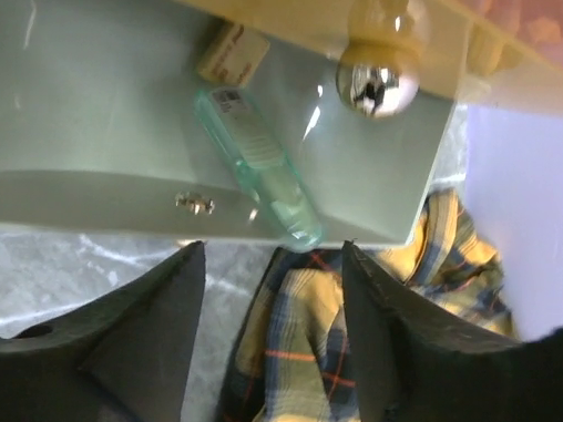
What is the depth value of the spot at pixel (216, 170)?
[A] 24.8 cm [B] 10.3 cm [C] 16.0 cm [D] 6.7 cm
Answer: [A]
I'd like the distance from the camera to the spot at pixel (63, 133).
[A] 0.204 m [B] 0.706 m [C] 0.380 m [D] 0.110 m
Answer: [A]
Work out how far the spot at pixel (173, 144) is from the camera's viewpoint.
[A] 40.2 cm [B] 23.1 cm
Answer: [B]
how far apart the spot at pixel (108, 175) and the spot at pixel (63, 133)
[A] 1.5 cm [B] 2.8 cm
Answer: [B]
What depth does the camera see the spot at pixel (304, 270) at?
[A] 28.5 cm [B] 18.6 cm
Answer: [A]
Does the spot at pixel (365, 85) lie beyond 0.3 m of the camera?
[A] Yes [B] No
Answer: [B]
